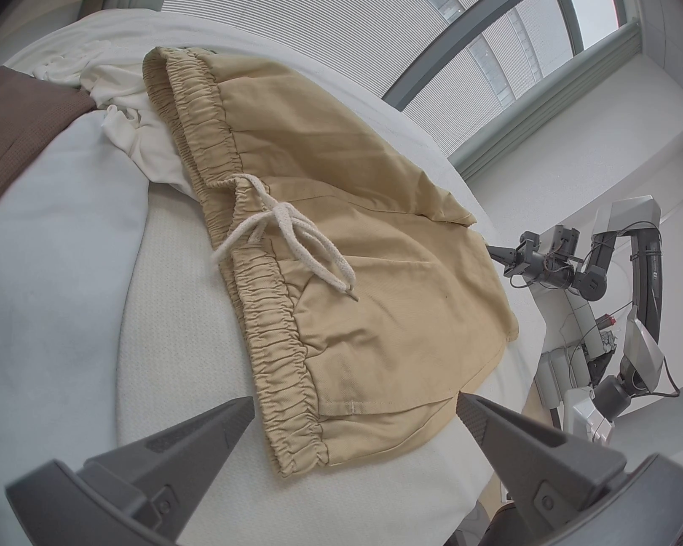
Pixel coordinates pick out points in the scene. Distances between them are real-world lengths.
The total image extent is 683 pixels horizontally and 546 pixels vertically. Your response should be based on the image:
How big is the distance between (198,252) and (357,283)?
0.124 m

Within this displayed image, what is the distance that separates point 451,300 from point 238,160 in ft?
0.896

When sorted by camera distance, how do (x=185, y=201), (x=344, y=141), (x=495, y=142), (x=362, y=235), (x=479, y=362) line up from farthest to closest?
(x=495, y=142) → (x=479, y=362) → (x=362, y=235) → (x=344, y=141) → (x=185, y=201)

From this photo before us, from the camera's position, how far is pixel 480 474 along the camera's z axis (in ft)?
0.501

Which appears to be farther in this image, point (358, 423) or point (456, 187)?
point (456, 187)

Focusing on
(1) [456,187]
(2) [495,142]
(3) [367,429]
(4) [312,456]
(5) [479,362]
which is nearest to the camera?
(4) [312,456]

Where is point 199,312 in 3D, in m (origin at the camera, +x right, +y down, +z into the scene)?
(-0.080, 0.021, 0.109)

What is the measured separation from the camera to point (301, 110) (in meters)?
0.130

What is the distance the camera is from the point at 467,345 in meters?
0.249

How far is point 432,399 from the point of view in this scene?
0.162 m

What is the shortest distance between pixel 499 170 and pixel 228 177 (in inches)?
88.23

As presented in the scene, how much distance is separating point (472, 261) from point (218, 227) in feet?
1.205

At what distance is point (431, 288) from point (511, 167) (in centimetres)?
209.4

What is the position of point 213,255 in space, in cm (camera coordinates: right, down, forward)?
(-7.9, -1.2, 12.5)

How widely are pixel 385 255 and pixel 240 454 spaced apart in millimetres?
193

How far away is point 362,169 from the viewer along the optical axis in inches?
7.03

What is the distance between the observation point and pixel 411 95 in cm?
110.7

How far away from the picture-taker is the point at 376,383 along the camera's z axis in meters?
0.139

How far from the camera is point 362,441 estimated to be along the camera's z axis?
10.6 centimetres

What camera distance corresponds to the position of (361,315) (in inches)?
6.64

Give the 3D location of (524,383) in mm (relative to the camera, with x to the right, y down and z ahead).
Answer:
(379, 223, 330)

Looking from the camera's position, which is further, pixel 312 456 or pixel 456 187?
pixel 456 187

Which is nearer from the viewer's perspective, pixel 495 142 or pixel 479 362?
pixel 479 362
